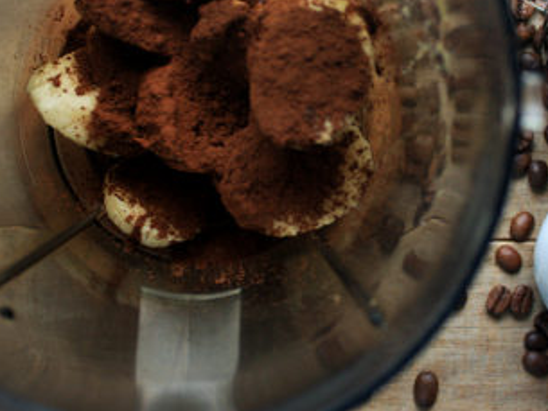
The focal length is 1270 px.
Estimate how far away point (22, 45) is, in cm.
38.1
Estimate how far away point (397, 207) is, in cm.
36.1
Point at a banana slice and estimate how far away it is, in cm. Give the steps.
Location: (293, 182)
Edges: (218, 189), (371, 174)
Apparent size = √((371 − 218)² + (189 − 174)²) = 154 px
Actual size ≈ 4.2 cm
Depth = focal length × actual size ÷ apparent size = 1270 × 4.2 ÷ 154 = 34.6 cm
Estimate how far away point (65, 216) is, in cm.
38.5
